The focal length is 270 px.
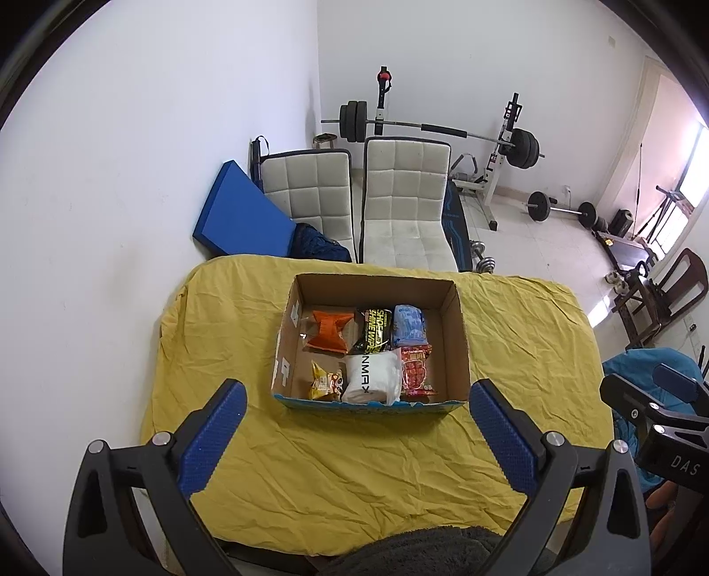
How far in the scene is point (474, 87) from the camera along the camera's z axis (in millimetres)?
1405

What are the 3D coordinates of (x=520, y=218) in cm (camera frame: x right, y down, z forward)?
(153.5, -80.0, 210.9)

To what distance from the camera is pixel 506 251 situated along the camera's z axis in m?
1.835

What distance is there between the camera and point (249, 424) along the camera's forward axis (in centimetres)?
44.7

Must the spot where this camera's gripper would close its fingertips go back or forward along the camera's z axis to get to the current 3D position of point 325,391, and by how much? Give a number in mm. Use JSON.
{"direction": "forward", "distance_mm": 322}

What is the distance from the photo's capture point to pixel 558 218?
218.4cm

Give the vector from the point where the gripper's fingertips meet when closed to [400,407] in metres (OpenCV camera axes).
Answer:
(0.071, 0.130, 0.274)

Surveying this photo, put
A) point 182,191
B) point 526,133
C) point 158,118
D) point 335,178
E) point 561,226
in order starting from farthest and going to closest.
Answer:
point 561,226, point 526,133, point 335,178, point 182,191, point 158,118

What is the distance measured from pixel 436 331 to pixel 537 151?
1906mm

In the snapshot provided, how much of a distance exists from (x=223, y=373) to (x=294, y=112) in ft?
4.839

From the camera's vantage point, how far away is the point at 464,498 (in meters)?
0.379

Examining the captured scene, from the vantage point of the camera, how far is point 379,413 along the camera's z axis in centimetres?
48.4

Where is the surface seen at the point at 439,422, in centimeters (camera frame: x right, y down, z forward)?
(16.1, 23.0, 47.1)

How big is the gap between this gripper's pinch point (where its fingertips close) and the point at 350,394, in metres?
0.345

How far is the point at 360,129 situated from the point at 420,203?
0.806 metres

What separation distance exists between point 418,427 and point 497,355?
25.1cm

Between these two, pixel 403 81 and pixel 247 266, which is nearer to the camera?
pixel 247 266

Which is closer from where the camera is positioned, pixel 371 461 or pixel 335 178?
pixel 371 461

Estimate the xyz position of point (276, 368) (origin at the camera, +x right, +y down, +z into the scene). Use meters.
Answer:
(-0.134, 0.109, 0.429)

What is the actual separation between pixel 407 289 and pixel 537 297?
1.341 feet

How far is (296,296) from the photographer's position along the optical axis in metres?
0.540

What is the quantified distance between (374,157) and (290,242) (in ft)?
1.696

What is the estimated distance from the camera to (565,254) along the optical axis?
1869mm

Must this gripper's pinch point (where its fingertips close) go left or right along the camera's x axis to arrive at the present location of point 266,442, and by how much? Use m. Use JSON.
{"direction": "left", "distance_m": 0.165}

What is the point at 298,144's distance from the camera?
1441mm

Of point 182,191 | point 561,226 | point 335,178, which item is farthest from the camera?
point 561,226

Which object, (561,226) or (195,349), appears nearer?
(195,349)
